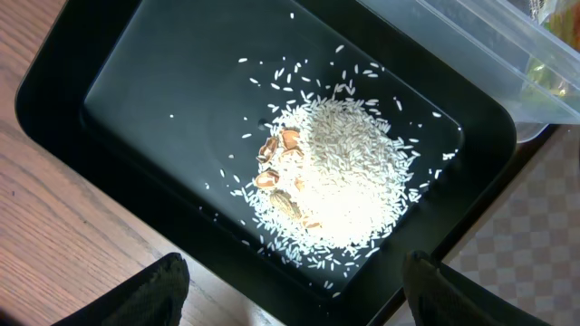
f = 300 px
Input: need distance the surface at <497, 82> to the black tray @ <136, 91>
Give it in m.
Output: around 0.23 m
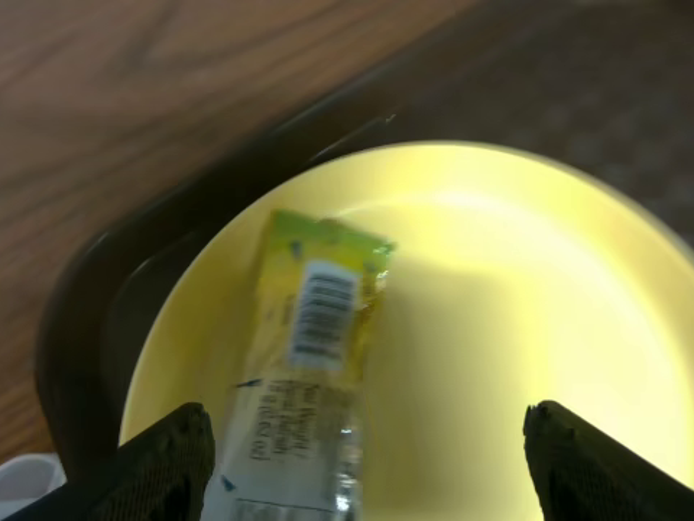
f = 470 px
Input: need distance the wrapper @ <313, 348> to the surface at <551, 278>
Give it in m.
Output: around 0.08 m
